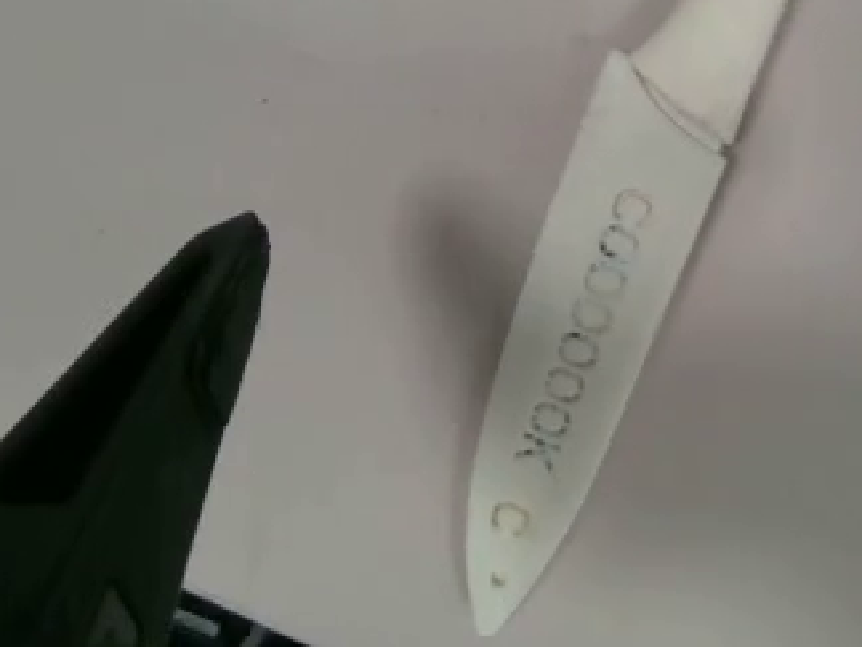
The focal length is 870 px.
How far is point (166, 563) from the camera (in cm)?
8.7
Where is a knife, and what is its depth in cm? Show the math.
Location: (639, 182)
Opposite edges: (568, 162), (700, 218)
Apparent span = √((700 − 568)² + (218 − 162)²) = 143 px
Physical span ≈ 2.7 cm
Depth = focal length × physical span ÷ apparent span = 870 × 2.7 ÷ 143 = 16.4 cm
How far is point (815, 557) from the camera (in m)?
0.18
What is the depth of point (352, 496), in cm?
18.6
